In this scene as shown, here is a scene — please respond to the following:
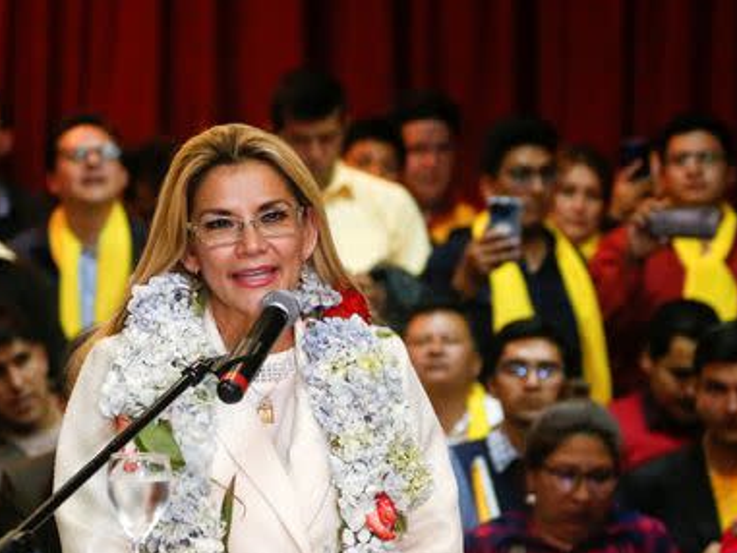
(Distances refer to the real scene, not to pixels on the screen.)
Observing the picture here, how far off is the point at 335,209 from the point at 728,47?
4818 mm

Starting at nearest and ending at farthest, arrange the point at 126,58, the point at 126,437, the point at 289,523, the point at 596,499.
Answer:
1. the point at 126,437
2. the point at 289,523
3. the point at 596,499
4. the point at 126,58

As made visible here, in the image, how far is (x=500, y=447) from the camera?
13.1m

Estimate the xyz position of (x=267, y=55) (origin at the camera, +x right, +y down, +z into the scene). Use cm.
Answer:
(-39, -87, 1992)

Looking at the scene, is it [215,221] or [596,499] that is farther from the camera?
[596,499]

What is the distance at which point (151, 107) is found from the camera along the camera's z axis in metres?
19.7

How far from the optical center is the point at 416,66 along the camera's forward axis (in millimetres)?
20288

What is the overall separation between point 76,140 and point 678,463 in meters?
3.22

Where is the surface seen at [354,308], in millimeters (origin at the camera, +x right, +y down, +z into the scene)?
(-22, 51, 8173)

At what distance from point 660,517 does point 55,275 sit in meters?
3.12

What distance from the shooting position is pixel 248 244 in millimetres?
7916

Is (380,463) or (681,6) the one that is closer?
(380,463)

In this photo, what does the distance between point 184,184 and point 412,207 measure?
311 inches

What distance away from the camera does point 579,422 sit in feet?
39.9

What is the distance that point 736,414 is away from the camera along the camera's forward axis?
1309 cm

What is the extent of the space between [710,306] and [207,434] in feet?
21.4

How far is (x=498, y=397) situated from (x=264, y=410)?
5675mm

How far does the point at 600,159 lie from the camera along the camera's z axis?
1674cm

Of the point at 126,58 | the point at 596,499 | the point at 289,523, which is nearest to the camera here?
the point at 289,523

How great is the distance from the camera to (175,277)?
26.4 ft

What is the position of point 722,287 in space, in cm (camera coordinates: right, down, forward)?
(107, 3, 1543)

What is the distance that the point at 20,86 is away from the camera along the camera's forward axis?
19.6m

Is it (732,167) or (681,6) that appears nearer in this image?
(732,167)
